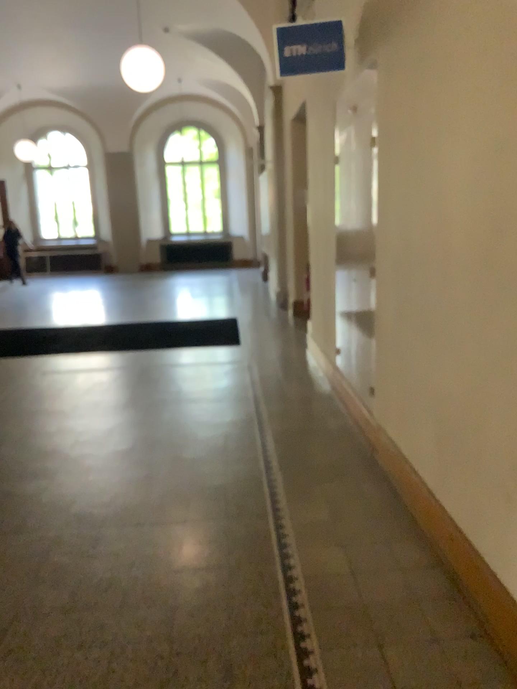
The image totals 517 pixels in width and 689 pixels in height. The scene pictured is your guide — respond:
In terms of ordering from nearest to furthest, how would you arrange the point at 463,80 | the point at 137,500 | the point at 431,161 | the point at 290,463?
the point at 463,80 → the point at 431,161 → the point at 137,500 → the point at 290,463

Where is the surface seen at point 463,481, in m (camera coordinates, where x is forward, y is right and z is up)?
(2.15, 0.76, -0.53)

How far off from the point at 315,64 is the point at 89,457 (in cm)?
277

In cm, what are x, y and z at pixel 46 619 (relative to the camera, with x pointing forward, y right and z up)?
(216, -78, -104)

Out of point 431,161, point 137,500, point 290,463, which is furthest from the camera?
point 290,463

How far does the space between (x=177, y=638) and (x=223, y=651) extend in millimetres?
178

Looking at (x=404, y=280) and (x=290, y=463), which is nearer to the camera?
(x=404, y=280)

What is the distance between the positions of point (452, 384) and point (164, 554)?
4.63 feet

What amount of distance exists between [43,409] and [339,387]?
90.7 inches

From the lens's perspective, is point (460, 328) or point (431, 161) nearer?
point (460, 328)

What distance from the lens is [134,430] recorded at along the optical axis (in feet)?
13.3

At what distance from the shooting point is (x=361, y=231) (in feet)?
12.2

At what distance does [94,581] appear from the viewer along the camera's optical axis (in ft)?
7.78

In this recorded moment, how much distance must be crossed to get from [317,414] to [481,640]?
236cm

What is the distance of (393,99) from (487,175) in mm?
1145

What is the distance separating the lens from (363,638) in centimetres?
199

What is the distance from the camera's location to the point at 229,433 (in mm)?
3938

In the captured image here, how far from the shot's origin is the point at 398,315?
2910 millimetres

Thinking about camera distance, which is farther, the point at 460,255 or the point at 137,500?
the point at 137,500

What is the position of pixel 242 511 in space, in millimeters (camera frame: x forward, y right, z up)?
(2875, -74, -859)

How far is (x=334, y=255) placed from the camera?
3.97 meters

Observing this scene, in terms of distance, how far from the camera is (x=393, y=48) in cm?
275

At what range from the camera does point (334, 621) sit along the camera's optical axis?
2074 mm
